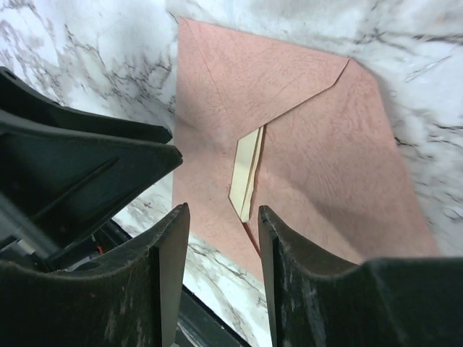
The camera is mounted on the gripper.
the envelope left/right of gripper - right
TCP to the envelope along tool axis - 39 mm
